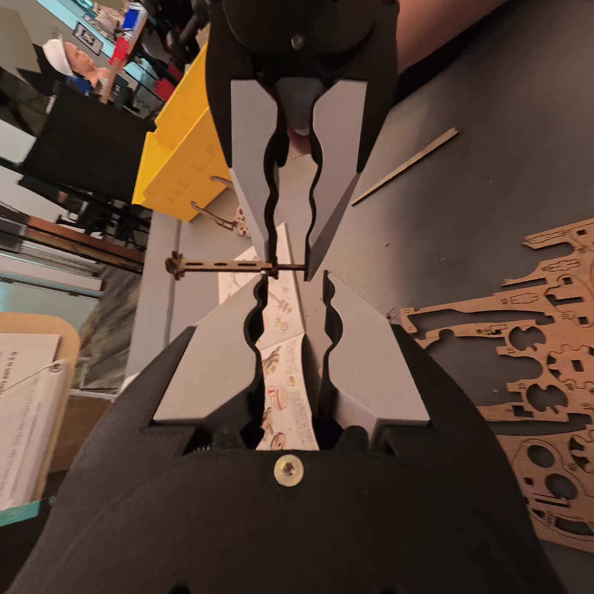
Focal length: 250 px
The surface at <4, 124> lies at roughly 153.8 inches from the camera.
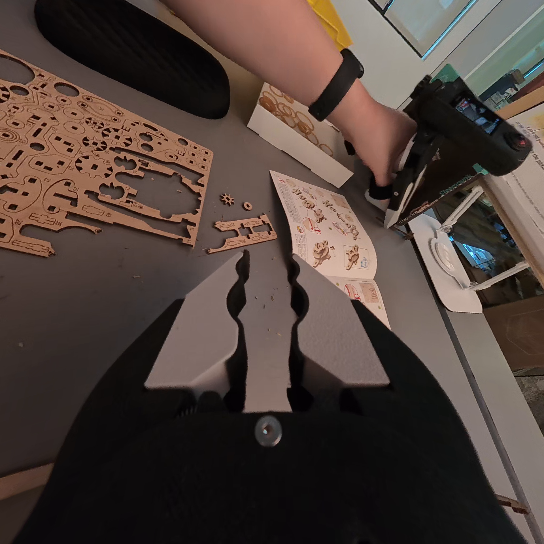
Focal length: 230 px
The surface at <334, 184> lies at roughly 14.4 inches from the camera.
